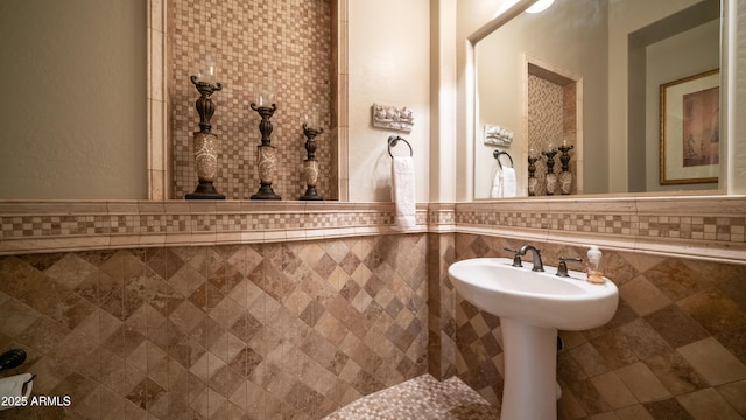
Please tell me the depth of the short candle holder at column 310, row 163 as seen from the camera. Give it in cm. Reply in plain English. Answer: Depth: 113.6 centimetres.
Who's farther from the camera here, the white hand towel at column 403, row 190 or pixel column 145, row 270? Reply in plain English. Answer: That would be the white hand towel at column 403, row 190.
Now find how far pixel column 188, row 260 is from the white hand towel at column 403, row 190. Give it in cm. Reply in plain English. Answer: I get 80.8 centimetres.
